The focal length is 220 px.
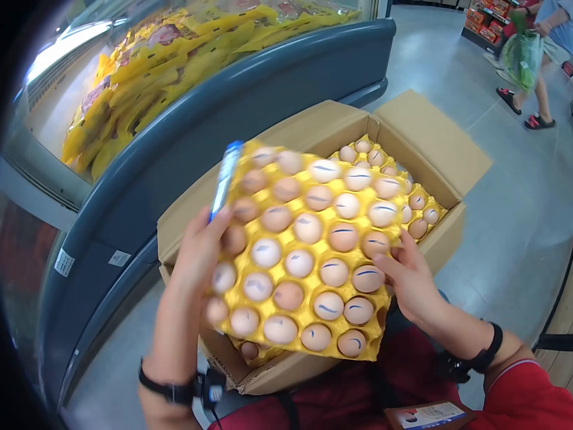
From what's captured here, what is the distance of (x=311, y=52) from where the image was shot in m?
0.419

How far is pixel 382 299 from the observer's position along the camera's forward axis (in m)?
0.267

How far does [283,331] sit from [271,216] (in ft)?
0.519

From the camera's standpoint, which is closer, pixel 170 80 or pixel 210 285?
pixel 210 285

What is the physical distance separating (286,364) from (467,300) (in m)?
0.701

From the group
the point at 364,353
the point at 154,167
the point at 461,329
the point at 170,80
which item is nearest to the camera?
the point at 461,329

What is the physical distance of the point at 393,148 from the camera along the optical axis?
0.493 metres

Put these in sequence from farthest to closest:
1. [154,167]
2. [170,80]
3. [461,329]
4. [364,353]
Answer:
[154,167] → [170,80] → [364,353] → [461,329]

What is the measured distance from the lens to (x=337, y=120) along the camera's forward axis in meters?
0.484

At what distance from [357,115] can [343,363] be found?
22.93 inches

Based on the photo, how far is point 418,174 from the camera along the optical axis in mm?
463

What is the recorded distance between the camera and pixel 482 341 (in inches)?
6.33

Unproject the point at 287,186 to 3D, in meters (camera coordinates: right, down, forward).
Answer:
(0.000, -0.042, 0.325)

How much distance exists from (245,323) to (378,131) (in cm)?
51.1

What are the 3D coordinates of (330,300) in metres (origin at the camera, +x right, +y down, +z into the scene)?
(0.057, 0.117, 0.281)

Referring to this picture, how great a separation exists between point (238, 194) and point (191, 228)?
0.367 ft

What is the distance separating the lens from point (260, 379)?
318mm

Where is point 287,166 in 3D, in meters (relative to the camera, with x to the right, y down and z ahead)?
(0.001, -0.077, 0.348)

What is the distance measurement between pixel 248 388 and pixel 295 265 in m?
0.268

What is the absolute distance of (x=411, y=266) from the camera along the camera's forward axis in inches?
9.11

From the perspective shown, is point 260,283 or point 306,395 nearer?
point 260,283

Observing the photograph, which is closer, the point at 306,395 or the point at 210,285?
the point at 210,285

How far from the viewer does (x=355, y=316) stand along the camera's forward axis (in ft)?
0.867
